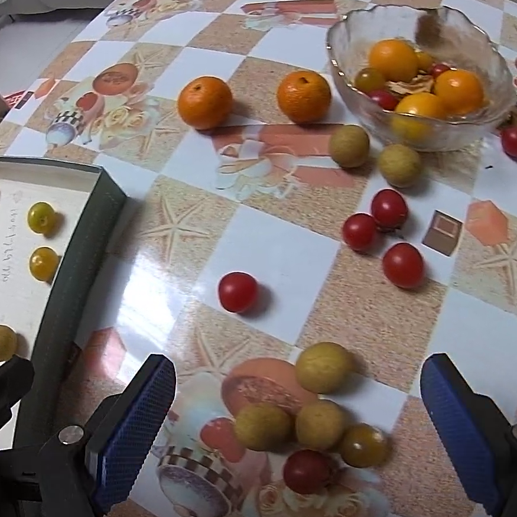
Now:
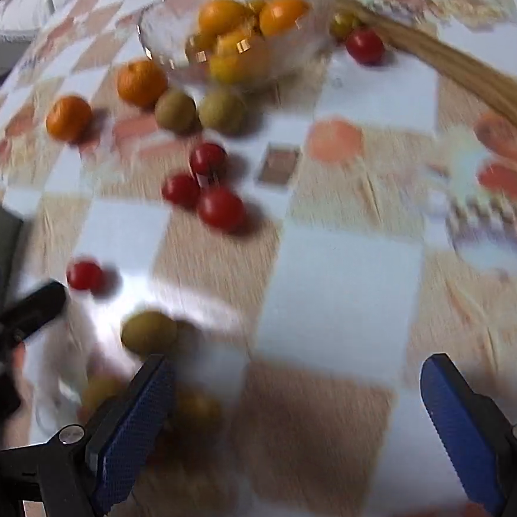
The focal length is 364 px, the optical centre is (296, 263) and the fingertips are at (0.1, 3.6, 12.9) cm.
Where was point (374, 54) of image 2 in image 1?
out of view
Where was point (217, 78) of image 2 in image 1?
[404, 132]
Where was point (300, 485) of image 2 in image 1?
[428, 506]
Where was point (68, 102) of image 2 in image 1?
[215, 86]
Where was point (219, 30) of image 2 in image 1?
[393, 75]
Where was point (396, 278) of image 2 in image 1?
out of view
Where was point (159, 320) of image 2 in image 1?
[347, 360]
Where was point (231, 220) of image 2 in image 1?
[413, 276]
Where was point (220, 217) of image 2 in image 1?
[404, 271]
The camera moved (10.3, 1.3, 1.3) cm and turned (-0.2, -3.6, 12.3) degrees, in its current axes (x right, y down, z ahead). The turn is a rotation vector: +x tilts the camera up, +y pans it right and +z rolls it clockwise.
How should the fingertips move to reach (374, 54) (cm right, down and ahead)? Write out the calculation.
In image 1: out of view, so can't triangulate
Estimated depth ≈ 18.5 cm
Right of the camera ≈ 4.6 cm
Down from the camera ≈ -12.3 cm
From the fingertips = (right, down, depth) - fingertips = (4.6, -12.3, 18.5) - (0.1, 3.6, 12.9) = (4.5, -15.9, 5.6) cm
Would closing now pinch that exact spot? no
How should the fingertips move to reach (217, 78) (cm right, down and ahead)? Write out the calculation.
In image 1: (404, 132)
Lens distortion: too large to triangulate
Estimated depth ≈ 17.6 cm
Right of the camera ≈ -4.3 cm
Down from the camera ≈ -10.1 cm
From the fingertips = (right, down, depth) - fingertips = (-4.3, -10.1, 17.6) - (0.1, 3.6, 12.9) = (-4.4, -13.7, 4.7) cm
Would closing now pinch that exact spot? no
